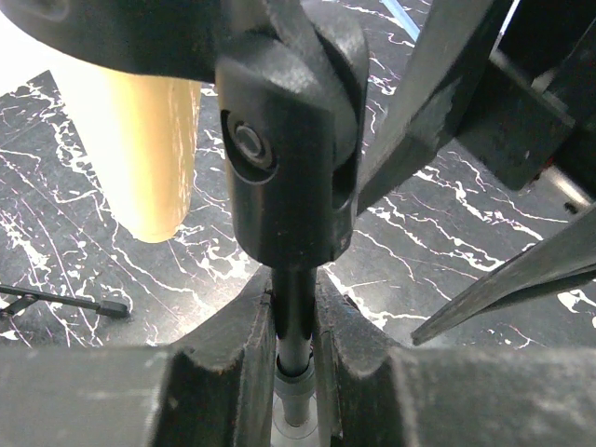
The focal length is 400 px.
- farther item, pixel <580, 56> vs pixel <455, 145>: pixel <455, 145>
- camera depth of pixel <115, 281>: 13.6 inches
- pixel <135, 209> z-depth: 5.2 inches
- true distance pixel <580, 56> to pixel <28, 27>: 5.5 inches
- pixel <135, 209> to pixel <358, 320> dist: 3.3 inches
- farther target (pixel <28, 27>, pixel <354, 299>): pixel <354, 299>
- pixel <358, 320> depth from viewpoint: 3.6 inches
